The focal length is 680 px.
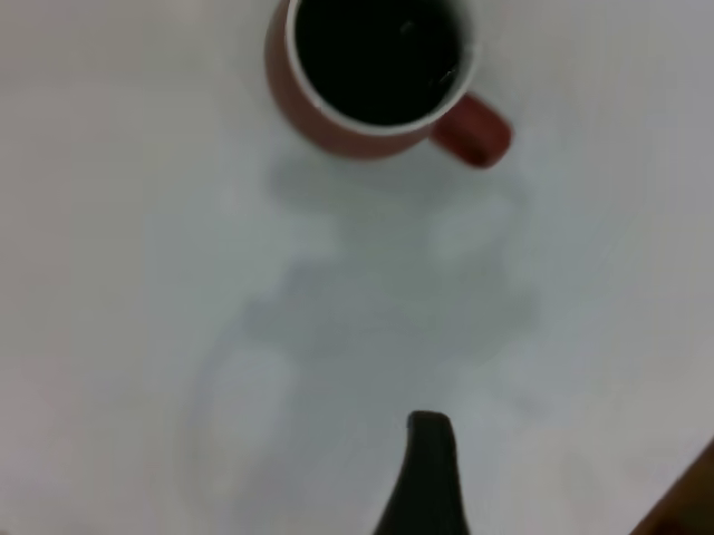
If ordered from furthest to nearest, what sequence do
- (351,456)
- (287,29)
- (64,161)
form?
1. (351,456)
2. (64,161)
3. (287,29)

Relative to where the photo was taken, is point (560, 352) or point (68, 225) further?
point (560, 352)

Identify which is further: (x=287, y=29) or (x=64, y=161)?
(x=64, y=161)

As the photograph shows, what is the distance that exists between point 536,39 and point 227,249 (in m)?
0.206

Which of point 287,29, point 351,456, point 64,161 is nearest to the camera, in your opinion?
point 287,29

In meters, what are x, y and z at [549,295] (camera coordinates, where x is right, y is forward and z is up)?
(0.114, 0.391, -0.013)

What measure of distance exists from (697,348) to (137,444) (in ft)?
1.071

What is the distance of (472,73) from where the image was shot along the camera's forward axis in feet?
0.924

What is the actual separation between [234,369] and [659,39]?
0.304 metres

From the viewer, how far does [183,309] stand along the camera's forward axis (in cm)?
35.9

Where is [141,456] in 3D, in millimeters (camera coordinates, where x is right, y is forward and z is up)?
(-111, 363, -97)

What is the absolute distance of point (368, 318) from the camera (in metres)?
0.375

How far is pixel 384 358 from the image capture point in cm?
37.9

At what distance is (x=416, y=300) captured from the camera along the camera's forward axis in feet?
1.243

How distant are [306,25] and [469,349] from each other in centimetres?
19.6

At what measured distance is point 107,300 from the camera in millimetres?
353

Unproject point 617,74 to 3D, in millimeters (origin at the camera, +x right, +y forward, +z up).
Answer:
(151, 388, 113)

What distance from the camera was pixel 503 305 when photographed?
1.271ft

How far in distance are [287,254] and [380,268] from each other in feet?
0.171

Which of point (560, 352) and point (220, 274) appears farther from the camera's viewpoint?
point (560, 352)

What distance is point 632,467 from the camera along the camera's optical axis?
41.0 centimetres

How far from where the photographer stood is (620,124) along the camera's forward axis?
39.0 centimetres

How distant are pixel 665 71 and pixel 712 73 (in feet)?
0.098
